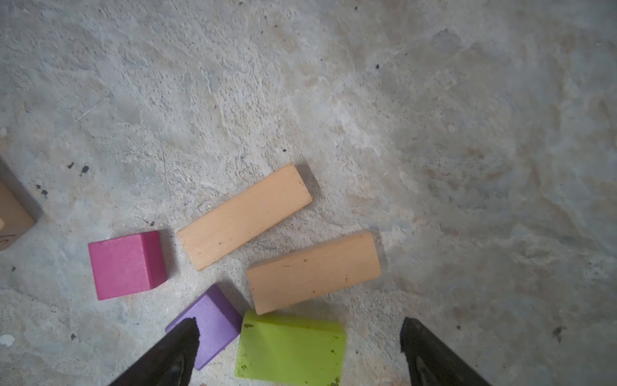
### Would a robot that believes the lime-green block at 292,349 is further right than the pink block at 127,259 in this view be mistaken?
no

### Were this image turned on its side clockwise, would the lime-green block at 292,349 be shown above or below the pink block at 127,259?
below

